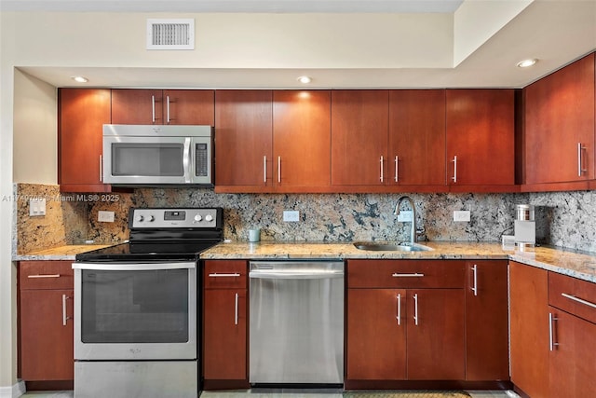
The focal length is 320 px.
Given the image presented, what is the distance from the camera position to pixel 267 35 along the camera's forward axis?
83.2 inches

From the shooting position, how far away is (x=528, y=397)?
194 cm

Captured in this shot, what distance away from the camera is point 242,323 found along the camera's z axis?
6.86 ft

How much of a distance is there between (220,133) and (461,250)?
1958 mm

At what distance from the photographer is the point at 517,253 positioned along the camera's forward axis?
2049 millimetres

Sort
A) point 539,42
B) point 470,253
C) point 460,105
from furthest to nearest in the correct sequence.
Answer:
point 460,105 > point 470,253 > point 539,42

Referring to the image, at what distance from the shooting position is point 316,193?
105 inches

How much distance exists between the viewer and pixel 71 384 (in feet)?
7.07

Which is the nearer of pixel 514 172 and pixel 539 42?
pixel 539 42

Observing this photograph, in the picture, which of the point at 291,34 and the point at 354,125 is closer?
the point at 291,34

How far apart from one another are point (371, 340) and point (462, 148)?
158 cm

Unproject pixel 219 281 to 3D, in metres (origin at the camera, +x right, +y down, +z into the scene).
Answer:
(-0.51, 0.54, 2.10)

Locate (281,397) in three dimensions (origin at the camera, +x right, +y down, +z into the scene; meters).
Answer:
(-0.10, 1.27, 2.06)

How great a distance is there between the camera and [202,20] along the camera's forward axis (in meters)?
2.11

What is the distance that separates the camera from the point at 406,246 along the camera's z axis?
2.62 metres

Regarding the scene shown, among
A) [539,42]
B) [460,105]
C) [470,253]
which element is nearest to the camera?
[539,42]

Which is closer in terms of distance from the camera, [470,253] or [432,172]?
[470,253]

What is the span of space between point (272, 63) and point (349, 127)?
759 mm

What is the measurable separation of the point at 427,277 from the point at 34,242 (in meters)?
2.69

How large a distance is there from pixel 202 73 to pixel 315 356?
2.04 m

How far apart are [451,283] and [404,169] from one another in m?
0.89

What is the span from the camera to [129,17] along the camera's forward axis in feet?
6.91

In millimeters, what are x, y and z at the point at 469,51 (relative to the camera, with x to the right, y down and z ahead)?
(1034, -885, 1935)
